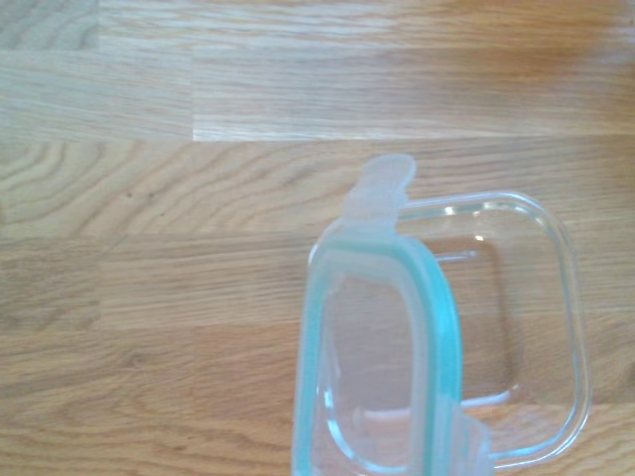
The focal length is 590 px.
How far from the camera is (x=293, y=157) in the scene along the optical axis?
0.333 metres

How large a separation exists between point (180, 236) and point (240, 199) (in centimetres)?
3.9

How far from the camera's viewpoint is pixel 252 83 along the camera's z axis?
1.094 ft

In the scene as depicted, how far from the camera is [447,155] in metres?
0.339

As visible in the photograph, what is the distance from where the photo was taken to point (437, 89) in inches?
13.37

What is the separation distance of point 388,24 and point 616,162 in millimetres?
153

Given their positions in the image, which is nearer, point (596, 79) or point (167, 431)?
point (167, 431)

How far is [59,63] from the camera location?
32.6cm

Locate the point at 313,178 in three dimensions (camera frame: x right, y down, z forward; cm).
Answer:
(-0.7, -3.6, 33.3)

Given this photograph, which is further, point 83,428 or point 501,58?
point 501,58

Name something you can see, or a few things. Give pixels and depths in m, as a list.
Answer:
- food container (536, 297): 0.338 m
- lid (377, 357): 0.331 m

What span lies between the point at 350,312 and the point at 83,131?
17.7cm

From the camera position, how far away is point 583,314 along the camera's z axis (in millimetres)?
339

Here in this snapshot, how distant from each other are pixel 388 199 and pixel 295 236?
2.23 inches

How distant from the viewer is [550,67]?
34.5 cm

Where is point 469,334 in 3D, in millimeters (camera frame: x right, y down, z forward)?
(81, 52, 334)

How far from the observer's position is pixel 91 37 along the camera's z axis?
1.075 feet
